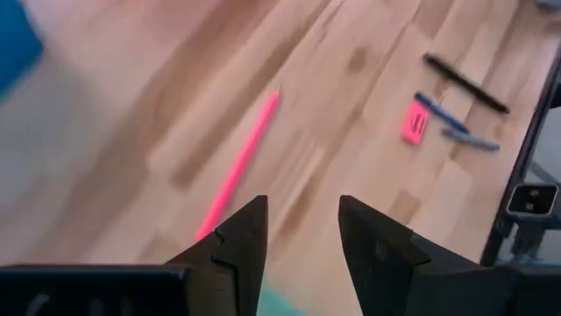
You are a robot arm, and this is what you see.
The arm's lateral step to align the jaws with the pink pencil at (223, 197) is 6.5 cm to the left.
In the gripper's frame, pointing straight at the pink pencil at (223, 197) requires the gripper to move down.
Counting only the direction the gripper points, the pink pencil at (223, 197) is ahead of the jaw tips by 13.5 cm.
